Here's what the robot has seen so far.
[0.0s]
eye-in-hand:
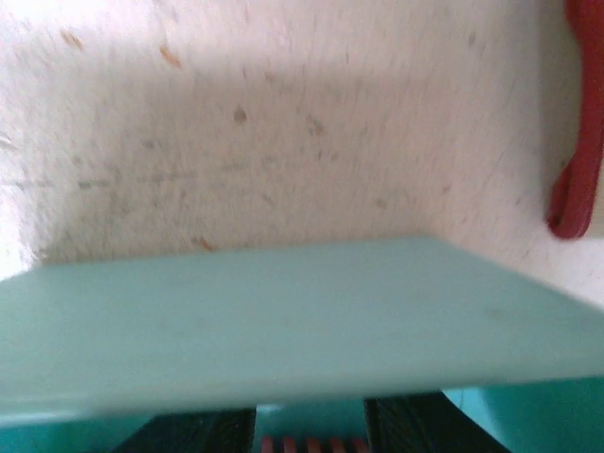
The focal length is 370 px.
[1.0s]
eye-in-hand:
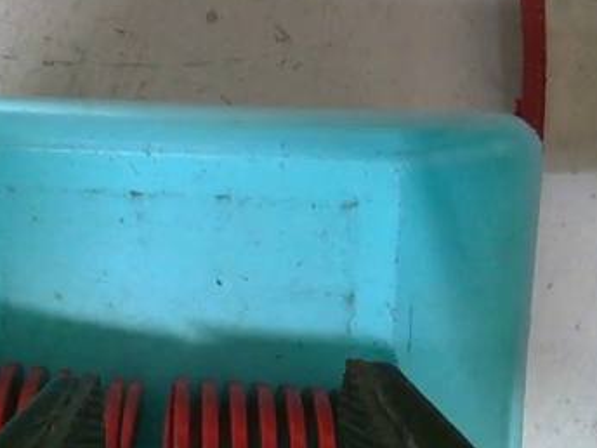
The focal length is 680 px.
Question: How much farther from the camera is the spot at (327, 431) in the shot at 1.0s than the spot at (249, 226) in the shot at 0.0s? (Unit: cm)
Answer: 7.4

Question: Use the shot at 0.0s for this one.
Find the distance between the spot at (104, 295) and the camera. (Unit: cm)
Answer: 8.4

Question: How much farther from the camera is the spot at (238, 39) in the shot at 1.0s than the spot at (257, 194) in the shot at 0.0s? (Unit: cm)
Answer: 8.6

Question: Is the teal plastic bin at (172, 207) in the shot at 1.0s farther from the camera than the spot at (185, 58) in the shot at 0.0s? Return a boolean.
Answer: true

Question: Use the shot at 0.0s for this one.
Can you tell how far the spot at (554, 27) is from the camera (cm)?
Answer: 9.7

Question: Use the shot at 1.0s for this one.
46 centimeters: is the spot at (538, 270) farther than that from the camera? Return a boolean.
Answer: false

